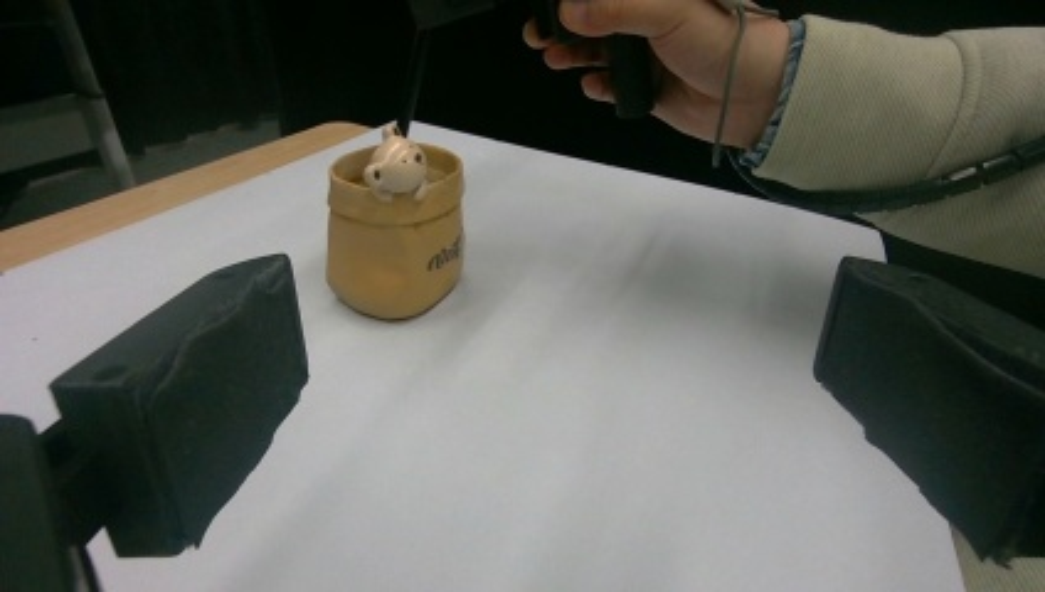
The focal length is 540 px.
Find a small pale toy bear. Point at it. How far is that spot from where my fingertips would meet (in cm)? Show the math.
Where the fingertips would meet: at (570, 305), depth ≈ 11.2 cm
Small pale toy bear: at (398, 168), depth ≈ 25.6 cm
Forward = object depth - fingertip depth = 25.6 - 11.2 = 14.4 cm
Right of the fingertips ≈ -6.9 cm
Down from the fingertips ≈ -6.3 cm
Straight-line distance = sqrt(forward^2 + right^2 + down^2) = sqrt(14.4^2 + (-6.9)^2 + (-6.3)^2) = 17.2 cm
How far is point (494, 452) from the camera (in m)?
0.24
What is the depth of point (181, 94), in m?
2.13
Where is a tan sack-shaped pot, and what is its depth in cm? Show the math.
Pixel: (393, 233)
Edges: (329, 233), (462, 233)
Size in pixels = 462 - 329 = 133 px
Real size ≈ 7.4 cm
Depth = focal length * real size / size in pixels = 540 * 7.4 / 133 = 30.0 cm
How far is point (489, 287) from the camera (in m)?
0.35
